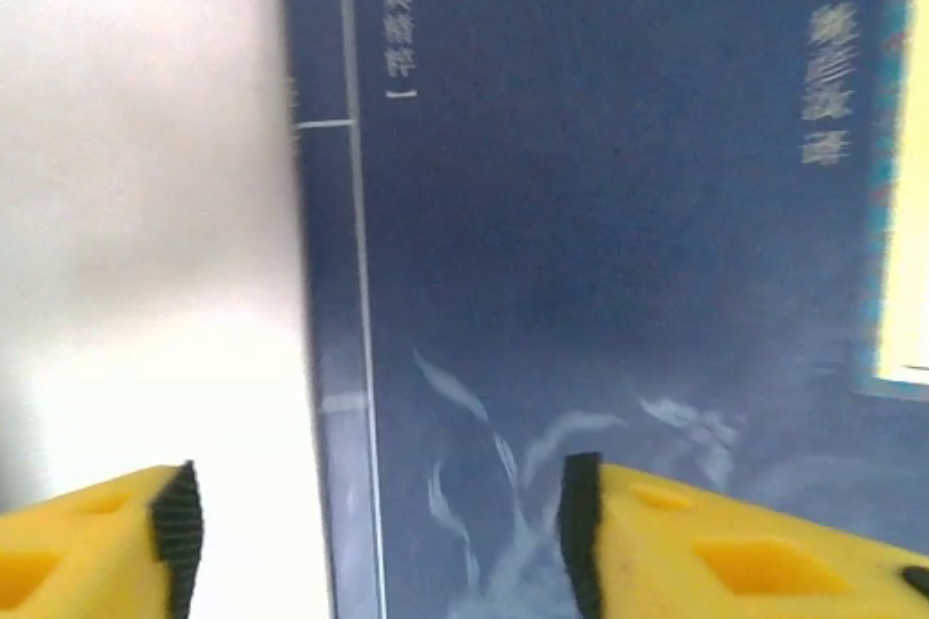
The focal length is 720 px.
the book at (599, 53) L/R: Right
end effector to the book at (599, 53) axial: 54 mm
